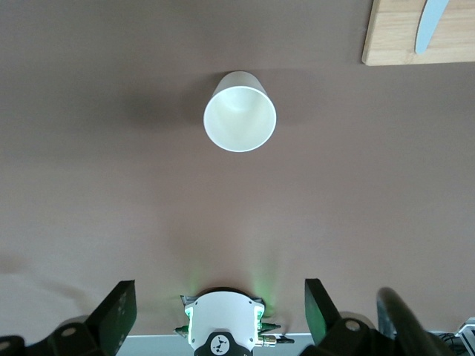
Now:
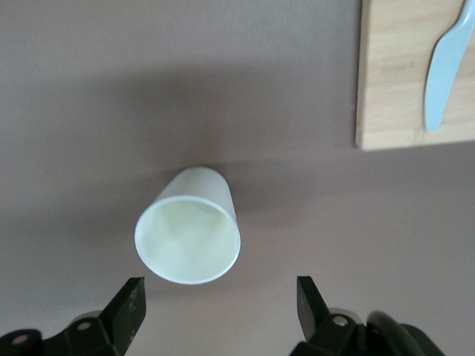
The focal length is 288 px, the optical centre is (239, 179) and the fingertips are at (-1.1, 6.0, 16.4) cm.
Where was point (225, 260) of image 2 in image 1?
[259, 139]
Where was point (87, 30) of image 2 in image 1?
out of view
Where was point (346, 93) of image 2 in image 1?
[361, 18]
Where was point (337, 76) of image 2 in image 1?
[356, 2]
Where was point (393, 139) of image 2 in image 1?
[390, 58]
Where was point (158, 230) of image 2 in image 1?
[213, 115]
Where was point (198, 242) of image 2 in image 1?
[239, 127]
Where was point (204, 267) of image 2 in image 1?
[243, 143]
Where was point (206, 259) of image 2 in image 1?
[245, 138]
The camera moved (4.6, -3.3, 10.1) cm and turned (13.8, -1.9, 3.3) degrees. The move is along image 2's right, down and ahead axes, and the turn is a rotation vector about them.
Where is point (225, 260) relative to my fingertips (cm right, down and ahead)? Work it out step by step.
Match in image 1: (259, 139)
Lens distortion: small
Without the rotation = (259, 139) rotated by (-13.8, 1.9, -3.3) degrees = (268, 207)
Shift in y = 207 - 260 = -53 px
Pixels from centre = 207 - 179 = 28 px
Depth = (focal length * move down - pixels from centre * move ahead) / shift = (288 * (-3.3) - 28 * 10.1) / (-53) = (-950.4 - 282.8) / (-53) = -1233.2 / (-53) = 23.3 cm
Right of the camera = (x - centre x) * depth / focal length = (225 - 239) * 23.3 / 288 = -1.1 cm
Down from the camera = (y - centre y) * depth / focal length = (260 - 179) * 23.3 / 288 = 6.6 cm
From the fingertips = (right, down, depth) - fingertips = (-1.1, 6.6, 23.3) - (-1.1, 6.0, 16.4) = (0.0, 0.6, 6.9) cm
Would closing now pinch that exact spot? no
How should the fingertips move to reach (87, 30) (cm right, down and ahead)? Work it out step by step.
Match in image 1: out of view, so can't triangulate
Estimated depth: about 22.0 cm
Right of the camera: about -11.7 cm
Down from the camera: about -11.6 cm
From the fingertips = (right, down, depth) - fingertips = (-11.7, -11.6, 22.0) - (-1.1, 6.0, 16.4) = (-10.6, -17.6, 5.6) cm
Would closing now pinch that exact spot? no
